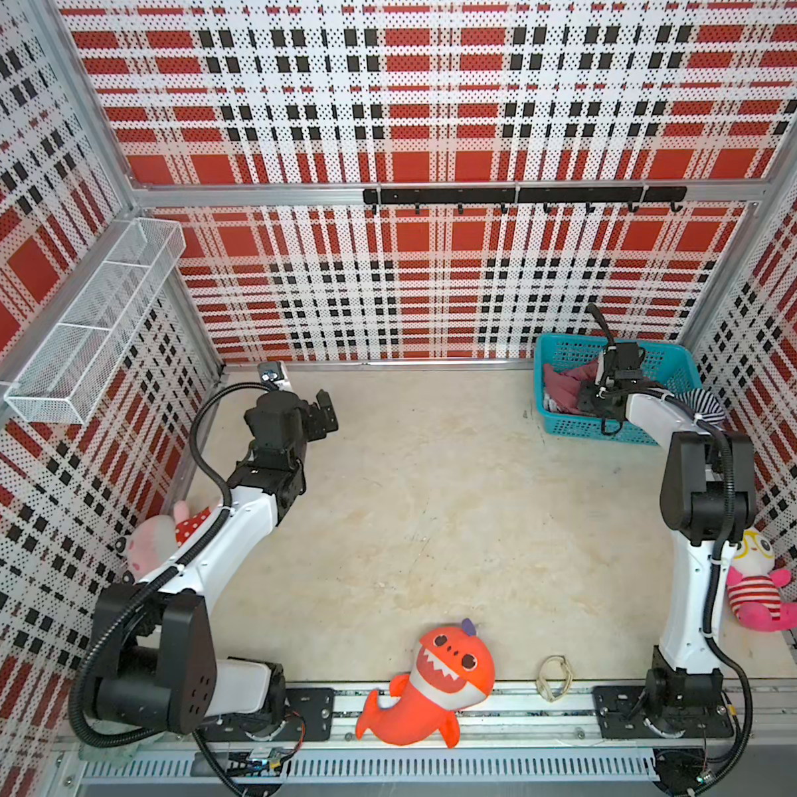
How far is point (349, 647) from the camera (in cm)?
82.2
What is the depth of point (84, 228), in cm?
81.0
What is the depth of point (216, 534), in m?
0.521
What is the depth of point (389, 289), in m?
1.118
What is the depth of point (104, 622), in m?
0.421
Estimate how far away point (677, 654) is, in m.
0.647
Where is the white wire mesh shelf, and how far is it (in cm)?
(64, 382), 69.8 cm
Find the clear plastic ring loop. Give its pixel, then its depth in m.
(556, 657), 0.797 m
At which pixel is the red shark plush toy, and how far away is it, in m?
(457, 656), 0.722 m
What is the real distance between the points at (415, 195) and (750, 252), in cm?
68.6
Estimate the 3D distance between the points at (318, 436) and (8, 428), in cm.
41.3
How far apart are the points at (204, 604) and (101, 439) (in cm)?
57.1
